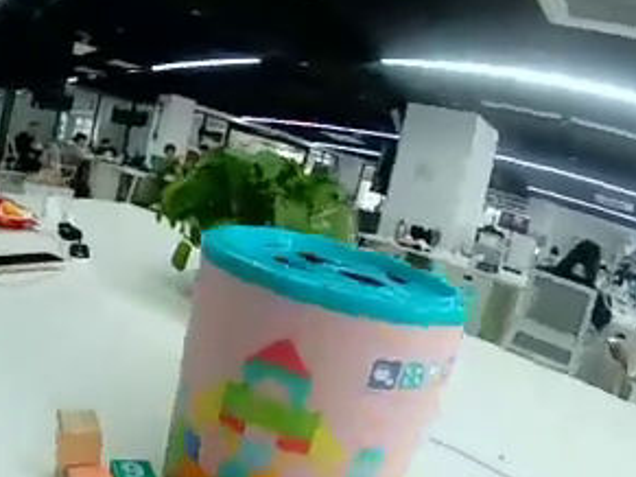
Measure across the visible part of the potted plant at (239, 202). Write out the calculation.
Physical span ≈ 33.6 cm
Edges: (158, 216), (339, 186)
Span in pixels = √((339 - 158)² + (216 - 186)²) = 183 px
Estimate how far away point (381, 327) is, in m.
0.24
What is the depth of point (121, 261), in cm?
102.1
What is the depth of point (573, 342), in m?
2.17
